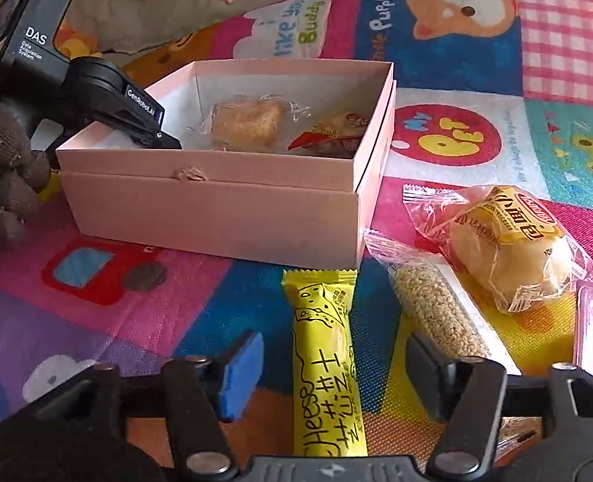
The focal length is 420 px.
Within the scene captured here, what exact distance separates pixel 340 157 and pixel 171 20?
1196 mm

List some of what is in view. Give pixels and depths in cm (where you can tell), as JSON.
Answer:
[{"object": "open pink cardboard box", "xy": [225, 191], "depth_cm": 21.5}, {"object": "yellow label", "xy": [515, 217], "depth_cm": 19.5}, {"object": "clear-wrapped sesame-crusted bar", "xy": [434, 310]}]

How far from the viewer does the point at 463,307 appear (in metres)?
0.168

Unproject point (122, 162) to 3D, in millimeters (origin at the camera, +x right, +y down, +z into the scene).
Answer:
(-101, -45, 225)

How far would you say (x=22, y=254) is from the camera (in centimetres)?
26.0

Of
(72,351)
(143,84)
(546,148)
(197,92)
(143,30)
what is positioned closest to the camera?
(72,351)

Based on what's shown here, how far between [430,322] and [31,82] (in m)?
0.247

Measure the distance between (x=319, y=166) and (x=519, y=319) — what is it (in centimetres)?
12.7

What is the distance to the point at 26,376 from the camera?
0.177 metres

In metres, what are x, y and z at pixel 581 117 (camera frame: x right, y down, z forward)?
(0.301, -0.133, 0.360)

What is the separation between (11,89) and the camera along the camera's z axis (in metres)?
0.194

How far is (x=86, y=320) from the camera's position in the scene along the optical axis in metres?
0.209

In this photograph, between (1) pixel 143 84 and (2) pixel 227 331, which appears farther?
(1) pixel 143 84

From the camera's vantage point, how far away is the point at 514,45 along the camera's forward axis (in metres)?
0.395

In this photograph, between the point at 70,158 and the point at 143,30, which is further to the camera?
the point at 143,30

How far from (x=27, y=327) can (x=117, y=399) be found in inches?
6.94

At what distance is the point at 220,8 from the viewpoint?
1.122 meters

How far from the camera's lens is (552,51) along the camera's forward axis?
0.379m
